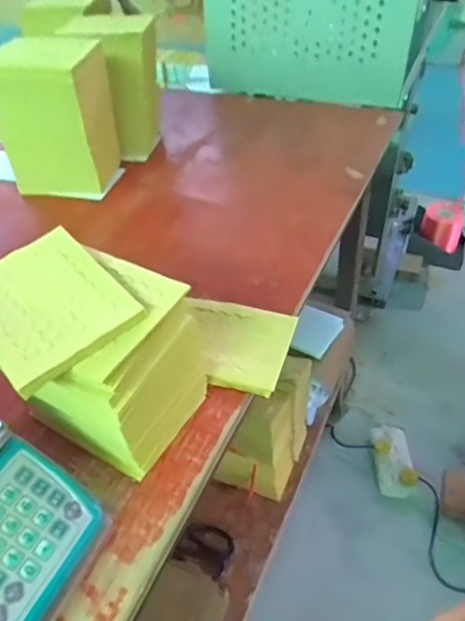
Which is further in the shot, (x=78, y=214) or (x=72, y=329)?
(x=78, y=214)

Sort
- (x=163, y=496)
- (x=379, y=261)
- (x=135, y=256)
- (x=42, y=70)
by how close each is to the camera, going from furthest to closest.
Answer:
(x=379, y=261), (x=135, y=256), (x=42, y=70), (x=163, y=496)

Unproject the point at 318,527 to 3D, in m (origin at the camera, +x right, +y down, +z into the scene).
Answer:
(0.219, 0.554, 1.307)

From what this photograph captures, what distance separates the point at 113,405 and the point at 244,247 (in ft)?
1.32

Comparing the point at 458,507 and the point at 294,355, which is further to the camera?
the point at 458,507

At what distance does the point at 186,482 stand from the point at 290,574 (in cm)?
89.1

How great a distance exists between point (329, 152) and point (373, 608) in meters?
1.03

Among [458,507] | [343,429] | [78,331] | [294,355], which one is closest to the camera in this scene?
[78,331]

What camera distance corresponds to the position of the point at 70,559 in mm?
426

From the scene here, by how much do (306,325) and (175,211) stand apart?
0.40 m

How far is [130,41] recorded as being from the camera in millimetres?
806

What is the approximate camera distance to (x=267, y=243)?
0.75m

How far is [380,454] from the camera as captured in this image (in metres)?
1.44

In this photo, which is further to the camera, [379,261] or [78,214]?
[379,261]

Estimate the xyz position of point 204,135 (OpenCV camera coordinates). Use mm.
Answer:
(-56, -352, 1033)

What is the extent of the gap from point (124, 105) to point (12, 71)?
18.9 centimetres

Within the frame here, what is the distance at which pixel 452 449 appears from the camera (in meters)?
1.54

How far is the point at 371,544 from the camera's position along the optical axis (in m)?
1.28

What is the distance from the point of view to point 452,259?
6.061ft

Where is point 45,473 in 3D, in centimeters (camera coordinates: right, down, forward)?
(-16.3, 14.2, 44.7)

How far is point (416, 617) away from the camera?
1174mm

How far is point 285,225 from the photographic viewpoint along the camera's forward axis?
2.566ft

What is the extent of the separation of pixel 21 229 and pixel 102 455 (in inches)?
20.32
